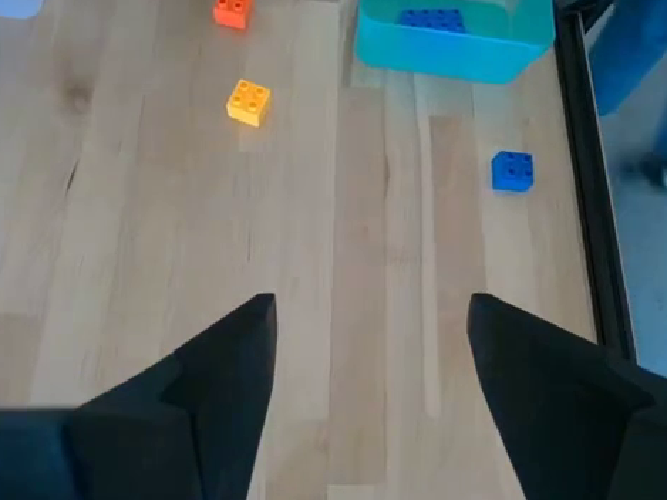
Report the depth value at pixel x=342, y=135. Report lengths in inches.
about 17.8 in

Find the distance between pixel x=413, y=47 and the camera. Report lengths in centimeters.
about 44.7 cm

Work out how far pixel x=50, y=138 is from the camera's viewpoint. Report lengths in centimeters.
about 41.4 cm

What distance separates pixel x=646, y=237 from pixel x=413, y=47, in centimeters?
about 132.1 cm

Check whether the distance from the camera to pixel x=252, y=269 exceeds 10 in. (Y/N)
Y

